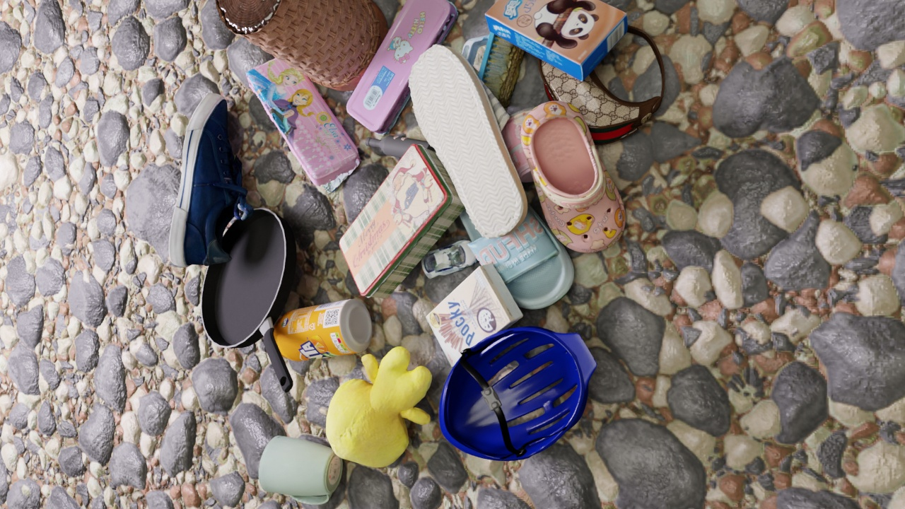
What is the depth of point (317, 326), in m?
0.93
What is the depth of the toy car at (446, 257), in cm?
90.2
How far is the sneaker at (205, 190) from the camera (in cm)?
105.5
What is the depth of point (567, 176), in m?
0.72
